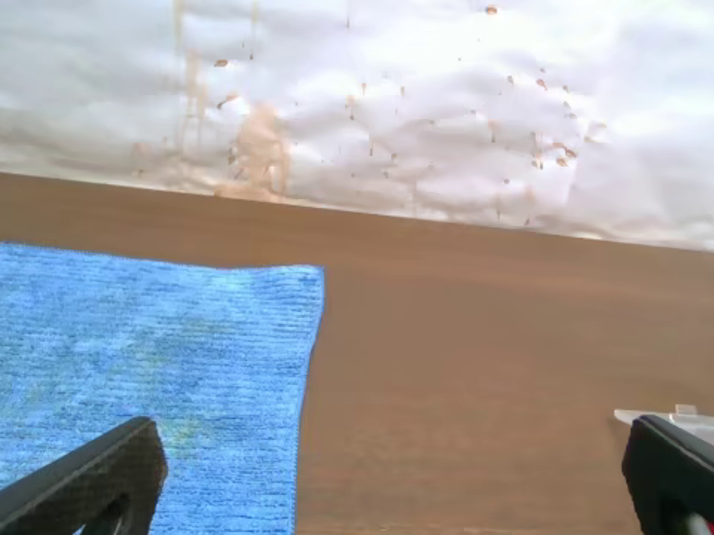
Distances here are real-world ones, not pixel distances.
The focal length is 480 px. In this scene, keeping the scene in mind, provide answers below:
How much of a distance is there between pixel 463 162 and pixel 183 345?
0.391m

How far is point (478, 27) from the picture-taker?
52.4 cm

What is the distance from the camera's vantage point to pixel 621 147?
57.6 centimetres

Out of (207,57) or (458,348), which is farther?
(207,57)

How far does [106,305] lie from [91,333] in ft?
0.118

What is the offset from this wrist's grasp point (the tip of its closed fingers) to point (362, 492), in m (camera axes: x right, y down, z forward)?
(-0.003, 0.095, 0.183)

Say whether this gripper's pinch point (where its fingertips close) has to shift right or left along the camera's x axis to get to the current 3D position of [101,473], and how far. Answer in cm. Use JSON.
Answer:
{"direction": "left", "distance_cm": 4.9}

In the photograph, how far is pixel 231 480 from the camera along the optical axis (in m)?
0.276

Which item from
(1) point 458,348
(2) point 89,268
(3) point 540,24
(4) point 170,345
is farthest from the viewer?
(3) point 540,24

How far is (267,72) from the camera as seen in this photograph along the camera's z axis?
0.554 meters

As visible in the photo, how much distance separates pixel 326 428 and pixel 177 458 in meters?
0.090

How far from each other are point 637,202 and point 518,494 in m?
0.473

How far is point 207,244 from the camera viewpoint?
509 mm

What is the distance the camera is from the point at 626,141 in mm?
573

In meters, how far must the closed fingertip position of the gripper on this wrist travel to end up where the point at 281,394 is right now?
0.251

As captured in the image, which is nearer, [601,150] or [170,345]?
[170,345]

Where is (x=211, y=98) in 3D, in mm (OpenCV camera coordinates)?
(-167, -196, 569)

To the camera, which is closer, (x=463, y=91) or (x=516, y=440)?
(x=516, y=440)

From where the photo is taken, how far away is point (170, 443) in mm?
294

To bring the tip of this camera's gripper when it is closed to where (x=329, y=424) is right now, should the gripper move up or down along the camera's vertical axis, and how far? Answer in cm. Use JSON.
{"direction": "down", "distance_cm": 6.8}

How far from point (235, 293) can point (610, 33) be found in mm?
490

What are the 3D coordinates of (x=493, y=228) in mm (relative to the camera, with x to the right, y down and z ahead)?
(177, -51, 618)

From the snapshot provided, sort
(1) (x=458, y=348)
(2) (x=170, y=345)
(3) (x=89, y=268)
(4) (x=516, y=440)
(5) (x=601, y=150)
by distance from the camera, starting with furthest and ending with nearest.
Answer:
(5) (x=601, y=150) > (3) (x=89, y=268) > (1) (x=458, y=348) > (2) (x=170, y=345) > (4) (x=516, y=440)

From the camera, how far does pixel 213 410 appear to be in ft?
1.044

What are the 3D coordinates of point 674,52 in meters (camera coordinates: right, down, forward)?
(0.362, -0.245, 0.526)

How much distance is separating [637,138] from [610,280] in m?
0.185

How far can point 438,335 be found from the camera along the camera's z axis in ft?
1.358
